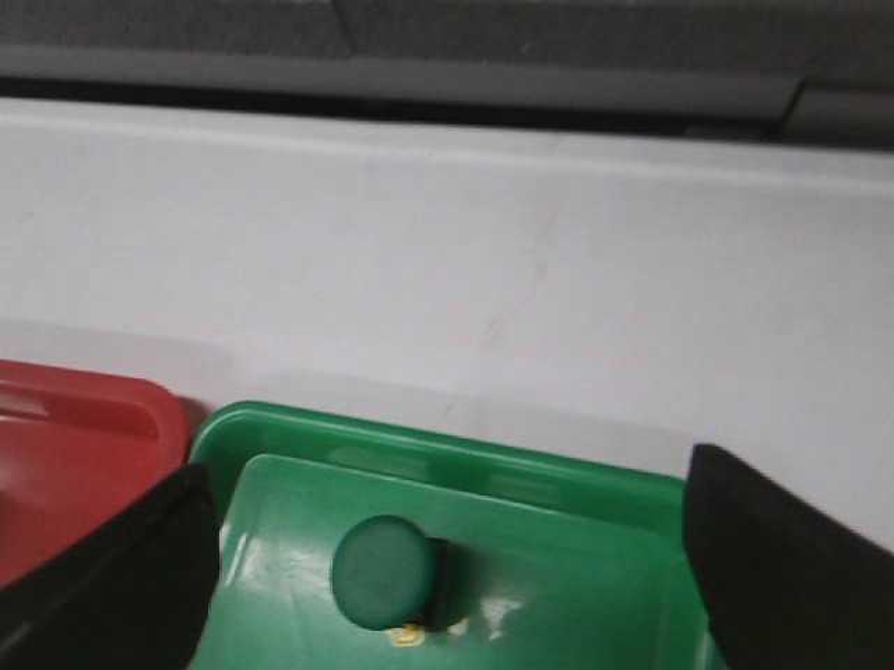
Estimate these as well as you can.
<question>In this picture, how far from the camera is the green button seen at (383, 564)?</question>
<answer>approximately 9.6 inches</answer>
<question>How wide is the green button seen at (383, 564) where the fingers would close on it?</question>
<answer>approximately 1.5 inches</answer>
